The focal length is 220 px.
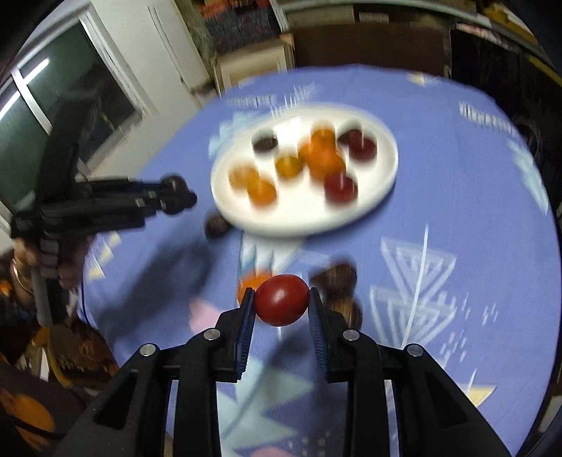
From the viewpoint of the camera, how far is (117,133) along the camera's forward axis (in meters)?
0.943

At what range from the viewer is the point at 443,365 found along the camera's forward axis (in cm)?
12.7

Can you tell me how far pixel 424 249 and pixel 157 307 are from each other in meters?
0.327

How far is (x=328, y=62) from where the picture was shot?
2.853 feet

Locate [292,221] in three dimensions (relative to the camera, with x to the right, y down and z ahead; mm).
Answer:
(11, -21, 246)

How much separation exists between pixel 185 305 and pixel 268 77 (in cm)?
74.9

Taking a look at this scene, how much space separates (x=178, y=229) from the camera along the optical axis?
0.308 m

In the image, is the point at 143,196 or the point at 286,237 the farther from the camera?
the point at 286,237

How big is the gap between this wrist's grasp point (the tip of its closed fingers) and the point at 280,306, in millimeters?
21

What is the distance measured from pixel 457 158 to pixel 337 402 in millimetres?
346

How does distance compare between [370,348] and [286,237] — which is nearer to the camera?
[370,348]

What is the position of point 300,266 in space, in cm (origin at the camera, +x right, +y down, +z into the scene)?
(1.9, 2.8, 22.3)

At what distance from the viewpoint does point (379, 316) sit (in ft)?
0.568

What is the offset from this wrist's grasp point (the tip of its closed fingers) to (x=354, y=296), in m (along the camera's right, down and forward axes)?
(0.066, 0.016, 0.061)

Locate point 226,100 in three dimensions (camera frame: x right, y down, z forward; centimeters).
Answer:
(-18.0, -44.2, 56.8)

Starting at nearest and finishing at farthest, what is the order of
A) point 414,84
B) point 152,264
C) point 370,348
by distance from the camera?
point 370,348 < point 152,264 < point 414,84

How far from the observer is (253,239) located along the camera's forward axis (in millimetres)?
258

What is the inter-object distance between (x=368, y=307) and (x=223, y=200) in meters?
0.210

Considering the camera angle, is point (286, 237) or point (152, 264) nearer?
point (286, 237)

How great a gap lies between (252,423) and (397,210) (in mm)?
269

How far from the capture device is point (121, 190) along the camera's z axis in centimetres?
17.2

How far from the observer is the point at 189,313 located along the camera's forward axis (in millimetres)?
228

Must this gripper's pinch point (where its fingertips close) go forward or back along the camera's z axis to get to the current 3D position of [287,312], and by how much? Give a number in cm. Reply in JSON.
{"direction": "back", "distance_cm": 2.0}

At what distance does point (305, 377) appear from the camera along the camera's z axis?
163mm

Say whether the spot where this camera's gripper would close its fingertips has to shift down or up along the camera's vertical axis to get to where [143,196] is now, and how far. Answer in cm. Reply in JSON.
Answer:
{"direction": "up", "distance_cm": 7.0}

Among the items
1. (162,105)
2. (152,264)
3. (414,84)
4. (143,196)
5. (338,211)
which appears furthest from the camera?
(162,105)

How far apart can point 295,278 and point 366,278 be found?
10.7cm
